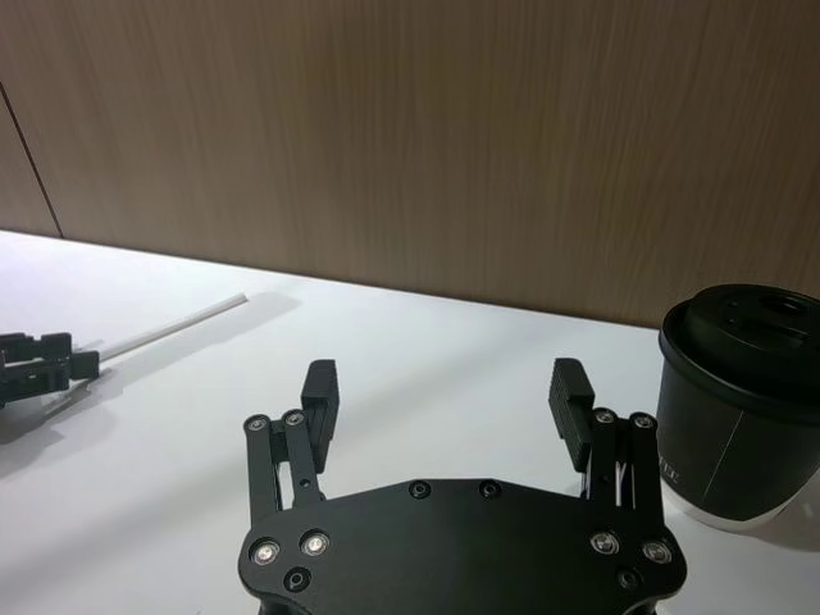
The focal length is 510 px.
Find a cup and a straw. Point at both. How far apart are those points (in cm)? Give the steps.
Cup: pixel (750, 386), depth ≈ 20.2 cm
Straw: pixel (174, 327), depth ≈ 42.8 cm
Gap in the image plane ≈ 34.0 cm
Depth gap = 42.8 - 20.2 = 22.6 cm
Straight-line distance = sqrt(gap in the image plane^2 + depth gap^2) = sqrt(34.0^2 + 22.6^2) = 40.8 cm
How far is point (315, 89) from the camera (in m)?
0.404
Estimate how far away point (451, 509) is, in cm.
11.6
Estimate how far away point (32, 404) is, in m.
0.349
